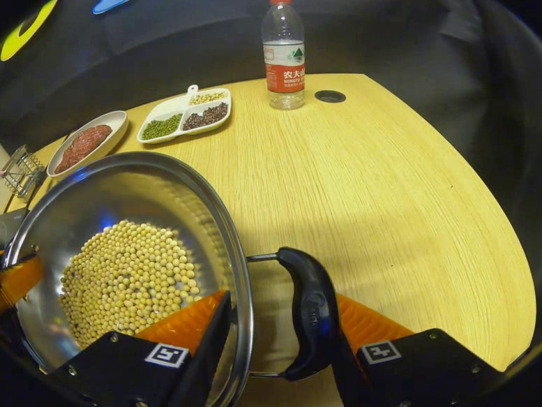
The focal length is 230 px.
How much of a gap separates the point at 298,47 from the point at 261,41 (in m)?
0.19

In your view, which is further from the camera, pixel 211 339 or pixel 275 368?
pixel 275 368

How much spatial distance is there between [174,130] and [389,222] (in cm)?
32.0

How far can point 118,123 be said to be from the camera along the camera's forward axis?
1.195 ft

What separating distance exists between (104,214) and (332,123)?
1.059 feet

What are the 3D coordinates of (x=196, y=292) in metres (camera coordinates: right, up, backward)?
(-0.059, -0.081, -0.158)

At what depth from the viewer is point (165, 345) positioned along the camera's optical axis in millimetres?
64

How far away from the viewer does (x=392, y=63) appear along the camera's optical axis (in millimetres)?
389

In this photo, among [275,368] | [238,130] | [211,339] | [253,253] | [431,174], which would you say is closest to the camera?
[211,339]

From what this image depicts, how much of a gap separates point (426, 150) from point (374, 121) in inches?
3.69

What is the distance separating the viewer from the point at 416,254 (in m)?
0.16

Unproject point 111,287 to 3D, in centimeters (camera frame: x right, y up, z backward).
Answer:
(-15.3, -9.2, -16.1)

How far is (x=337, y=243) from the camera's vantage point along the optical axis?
0.18m

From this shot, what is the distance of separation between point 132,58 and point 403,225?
596mm

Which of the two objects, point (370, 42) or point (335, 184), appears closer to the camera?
point (335, 184)

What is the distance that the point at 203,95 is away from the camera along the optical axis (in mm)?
382

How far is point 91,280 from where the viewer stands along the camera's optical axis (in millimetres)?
164

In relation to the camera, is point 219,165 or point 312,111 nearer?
point 219,165

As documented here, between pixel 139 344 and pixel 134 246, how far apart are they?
152 mm

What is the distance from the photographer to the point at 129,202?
201mm

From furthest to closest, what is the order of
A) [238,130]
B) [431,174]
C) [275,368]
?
[238,130], [431,174], [275,368]

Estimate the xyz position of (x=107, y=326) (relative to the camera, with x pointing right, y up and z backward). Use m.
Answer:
(-0.152, -0.131, -0.135)

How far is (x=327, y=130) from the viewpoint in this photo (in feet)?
0.92
